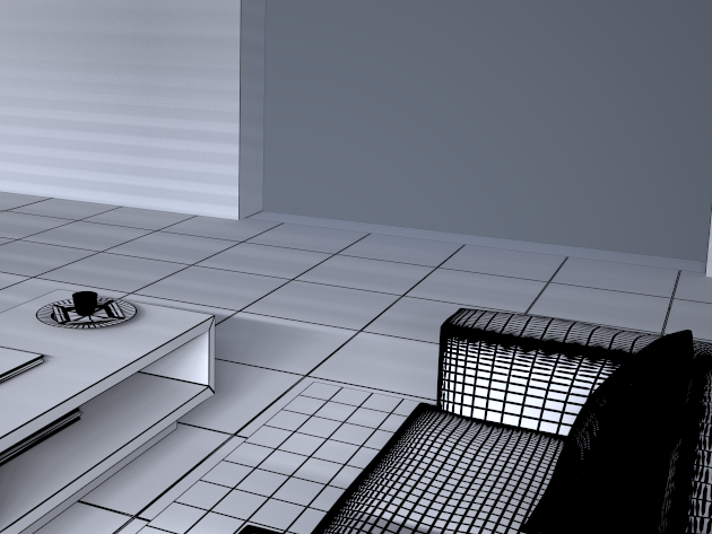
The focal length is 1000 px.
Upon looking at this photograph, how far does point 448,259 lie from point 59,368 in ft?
10.6

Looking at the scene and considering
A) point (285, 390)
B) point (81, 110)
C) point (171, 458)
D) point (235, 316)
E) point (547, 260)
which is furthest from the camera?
point (81, 110)

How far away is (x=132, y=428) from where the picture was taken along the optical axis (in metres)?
3.05

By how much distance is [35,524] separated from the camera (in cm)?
272

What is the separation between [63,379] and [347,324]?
196 cm

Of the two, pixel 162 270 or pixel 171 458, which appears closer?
pixel 171 458

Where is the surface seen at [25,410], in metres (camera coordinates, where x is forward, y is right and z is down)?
(2.55, -0.85, 0.37)

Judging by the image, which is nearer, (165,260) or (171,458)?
(171,458)

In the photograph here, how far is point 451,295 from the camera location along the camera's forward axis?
199 inches

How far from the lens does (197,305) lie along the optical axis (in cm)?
474

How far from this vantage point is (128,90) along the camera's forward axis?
6618 millimetres

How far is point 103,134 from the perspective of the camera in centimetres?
677

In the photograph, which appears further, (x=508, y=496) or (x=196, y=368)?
(x=196, y=368)

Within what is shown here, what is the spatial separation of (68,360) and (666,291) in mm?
3396

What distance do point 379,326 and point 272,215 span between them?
93.8 inches

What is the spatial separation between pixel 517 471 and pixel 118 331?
133cm

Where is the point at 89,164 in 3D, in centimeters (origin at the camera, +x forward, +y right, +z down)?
(687, -188, -72)

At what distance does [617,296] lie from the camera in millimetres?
5164

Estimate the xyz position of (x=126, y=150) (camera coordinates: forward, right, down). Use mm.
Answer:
(6738, -1587, -800)

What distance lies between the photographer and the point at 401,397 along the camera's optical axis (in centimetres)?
377

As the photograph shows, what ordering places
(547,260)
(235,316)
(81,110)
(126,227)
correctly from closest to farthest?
(235,316), (547,260), (126,227), (81,110)

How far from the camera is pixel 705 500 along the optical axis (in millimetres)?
1939

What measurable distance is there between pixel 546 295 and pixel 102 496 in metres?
2.82
